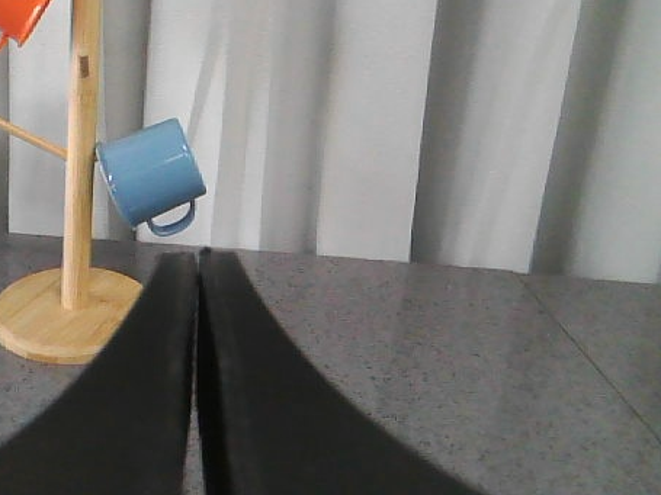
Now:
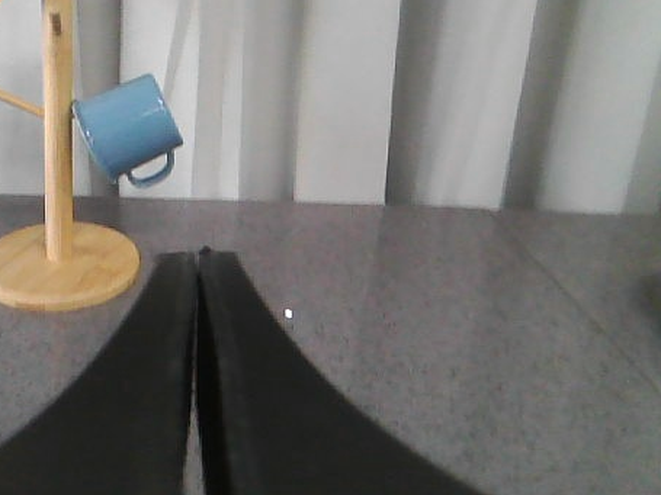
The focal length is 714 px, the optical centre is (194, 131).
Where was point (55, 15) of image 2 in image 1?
[83, 57]
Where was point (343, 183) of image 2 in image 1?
[367, 239]
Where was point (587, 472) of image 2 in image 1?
out of view
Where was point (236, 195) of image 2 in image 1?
[256, 245]
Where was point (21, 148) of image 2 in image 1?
[40, 187]
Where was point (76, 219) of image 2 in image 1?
[93, 265]
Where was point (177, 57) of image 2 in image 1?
[203, 103]
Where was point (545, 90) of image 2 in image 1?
[580, 153]
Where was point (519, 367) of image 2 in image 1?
[550, 452]
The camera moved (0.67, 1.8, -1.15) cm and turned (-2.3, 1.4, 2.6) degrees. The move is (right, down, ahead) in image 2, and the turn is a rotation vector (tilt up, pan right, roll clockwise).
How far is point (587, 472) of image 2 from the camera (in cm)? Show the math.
Same point in image 1: out of view, so can't triangulate
Depth by eye ~ 41.7 cm
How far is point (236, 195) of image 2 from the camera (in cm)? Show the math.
Same point in image 1: (256, 245)
Lens distortion: small
With the camera's turn undone = (256, 245) rotated by (2.3, -1.4, -2.6) degrees = (243, 213)
Parallax in y = 213 - 195 = 18 px
Pixels from centre = 213 - 131 = 82 px
Depth = (focal length * move down - pixels from centre * move ahead) / parallax = (714 * 1.8 - 82 * (-1.15)) / 18 = (1285.2 - (-94.3)) / 18 = 1379.5 / 18 = 76.6 cm
